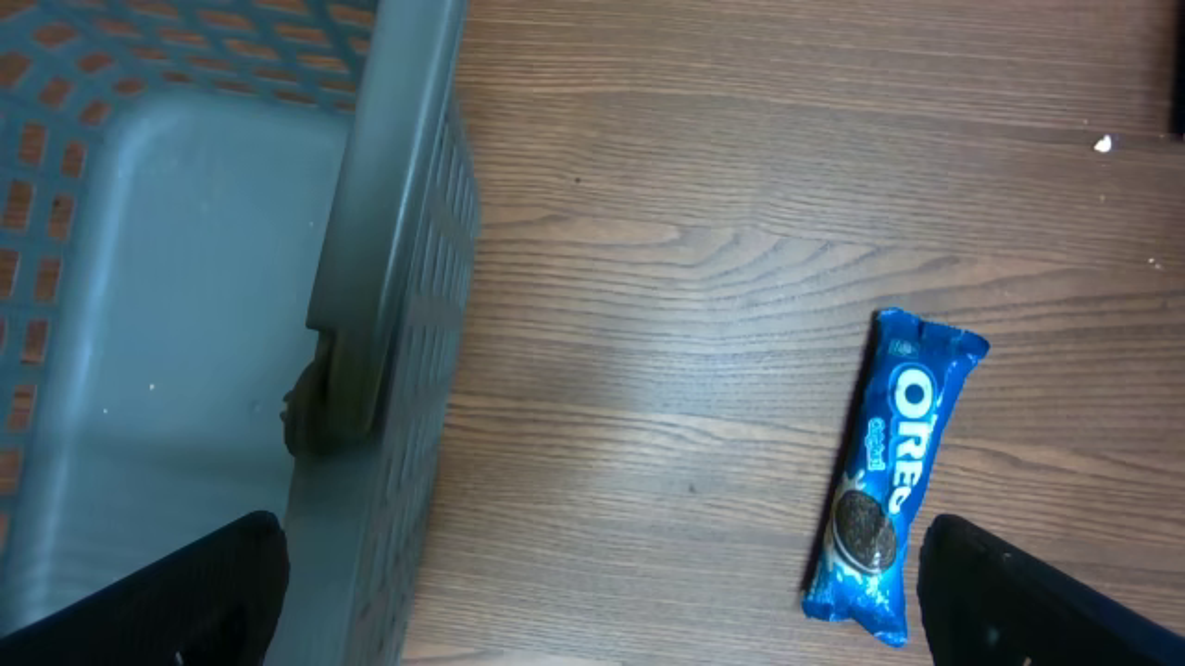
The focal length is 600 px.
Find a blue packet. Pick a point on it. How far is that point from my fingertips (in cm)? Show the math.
Where the fingertips would meet: at (590, 547), depth ≈ 9.5 cm
Blue packet: at (928, 357), depth ≈ 36.3 cm
Ahead = object depth - fingertip depth = 36.3 - 9.5 = 26.8 cm
Right of the fingertips ≈ 20.3 cm
Down from the fingertips ≈ -2.0 cm
Total distance = sqrt(ahead^2 + right^2 + down^2) = sqrt(26.8^2 + 20.3^2 + (-2.0)^2) = 33.7 cm
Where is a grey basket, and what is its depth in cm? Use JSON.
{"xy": [241, 187], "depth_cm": 38.8}
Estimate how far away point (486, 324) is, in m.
0.394
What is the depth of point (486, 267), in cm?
39.5
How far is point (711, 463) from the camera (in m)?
0.394
